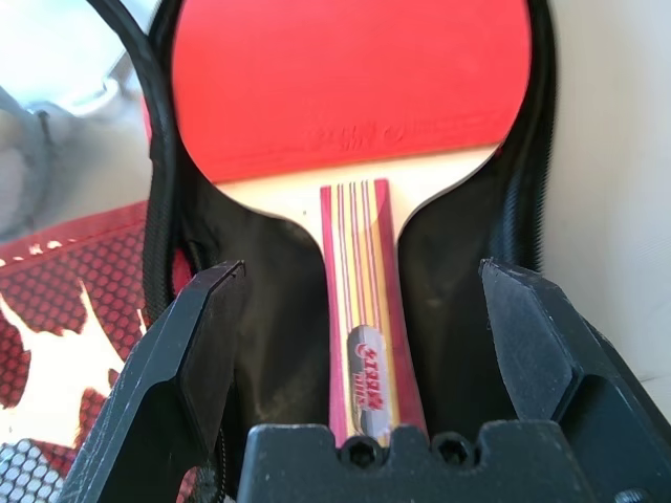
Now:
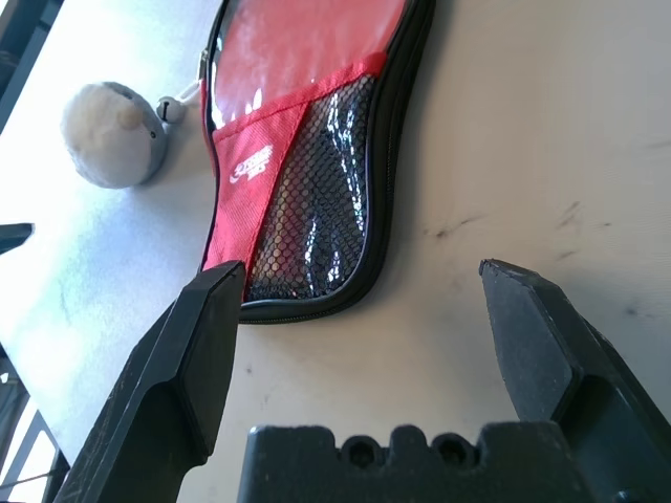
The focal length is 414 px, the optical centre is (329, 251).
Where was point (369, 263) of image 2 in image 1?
hidden
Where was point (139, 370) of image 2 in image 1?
on the gripper
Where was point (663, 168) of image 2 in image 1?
out of view
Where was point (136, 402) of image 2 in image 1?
on the gripper
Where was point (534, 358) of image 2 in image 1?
on the gripper
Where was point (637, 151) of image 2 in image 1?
out of view
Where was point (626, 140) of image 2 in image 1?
out of view
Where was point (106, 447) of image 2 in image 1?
on the gripper
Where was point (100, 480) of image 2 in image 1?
on the gripper
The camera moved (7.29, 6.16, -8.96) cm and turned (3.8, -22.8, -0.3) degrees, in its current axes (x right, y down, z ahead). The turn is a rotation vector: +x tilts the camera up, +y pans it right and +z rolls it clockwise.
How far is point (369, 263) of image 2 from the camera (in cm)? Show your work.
In image 1: hidden, so can't triangulate
Depth ≈ 17.5 cm
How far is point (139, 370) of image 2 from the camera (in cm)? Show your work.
In image 1: it moves with the camera, so can't triangulate
Depth ≈ 7.7 cm
